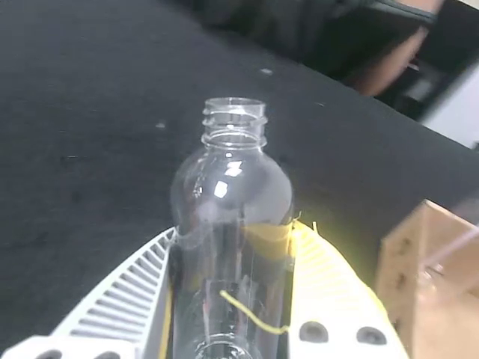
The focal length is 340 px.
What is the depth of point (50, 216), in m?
0.20
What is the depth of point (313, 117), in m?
0.34
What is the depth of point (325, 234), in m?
0.25
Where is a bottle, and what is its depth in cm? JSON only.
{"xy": [232, 194], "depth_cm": 9.9}
